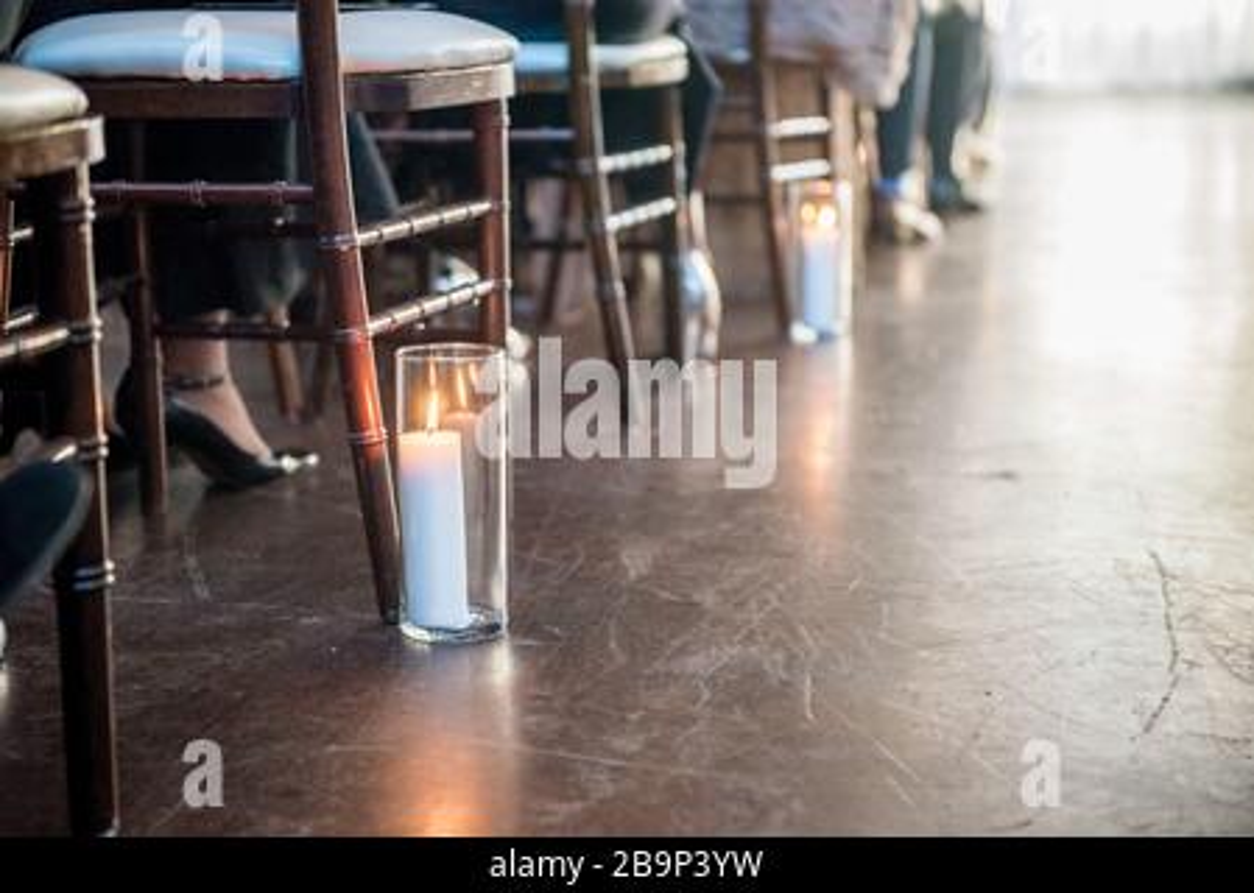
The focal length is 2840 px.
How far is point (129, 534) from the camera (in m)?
2.461
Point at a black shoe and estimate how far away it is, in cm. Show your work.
Location: (213, 439)
Opposite edges: (118, 392), (289, 475)
Apparent span = √((289 − 118)² + (475 − 392)²) = 190 px
Real span ≈ 17.3 cm
Distance from the camera = focal length × real span ÷ apparent span = 2840 × 17.3 ÷ 190 = 258.6 cm
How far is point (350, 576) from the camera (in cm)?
233.3
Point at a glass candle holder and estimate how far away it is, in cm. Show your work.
Location: (453, 492)
Opposite edges: (451, 344), (456, 643)
Apparent span = √((456 − 451)² + (643 − 344)²) = 299 px
Real span ≈ 22.7 cm
Distance from the camera = focal length × real span ÷ apparent span = 2840 × 22.7 ÷ 299 = 215.6 cm
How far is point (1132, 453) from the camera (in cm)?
277.1
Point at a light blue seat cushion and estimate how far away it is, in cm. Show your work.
Location: (258, 43)
Opposite edges: (18, 48), (515, 43)
Apparent span = √((515 − 18)² + (48 − 43)²) = 497 px
Real span ≈ 38.3 cm
Distance from the camera = focal length × real span ÷ apparent span = 2840 × 38.3 ÷ 497 = 218.9 cm
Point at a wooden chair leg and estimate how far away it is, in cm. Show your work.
Location: (93, 539)
Opposite edges: (71, 171), (93, 835)
Apparent span = √((93 − 71)² + (835 − 171)²) = 664 px
Real span ≈ 41.8 cm
Distance from the camera = focal length × real span ÷ apparent span = 2840 × 41.8 ÷ 664 = 178.8 cm
